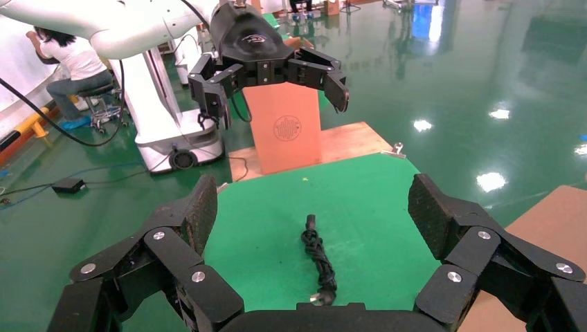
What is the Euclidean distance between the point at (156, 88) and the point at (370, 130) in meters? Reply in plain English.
A string stretched from the point at (156, 88) to the point at (370, 130) would measure 1.42 m.
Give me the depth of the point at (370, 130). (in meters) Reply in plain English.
Along the camera's viewing axis, the point at (370, 130) is 2.07 m out.
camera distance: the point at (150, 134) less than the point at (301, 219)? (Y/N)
N
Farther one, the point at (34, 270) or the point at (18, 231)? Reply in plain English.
Given the point at (34, 270) and the point at (18, 231), the farther one from the lens is the point at (18, 231).
